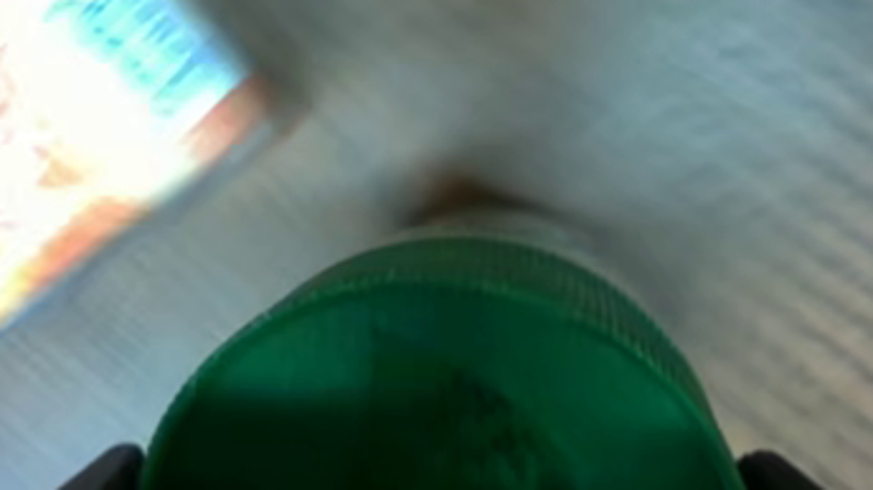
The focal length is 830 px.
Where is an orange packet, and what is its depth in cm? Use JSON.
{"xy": [72, 95], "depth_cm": 13.7}
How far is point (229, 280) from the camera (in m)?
0.175
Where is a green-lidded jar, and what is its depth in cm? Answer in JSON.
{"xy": [442, 483], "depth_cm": 7.8}
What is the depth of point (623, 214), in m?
0.169
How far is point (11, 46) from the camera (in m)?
0.137
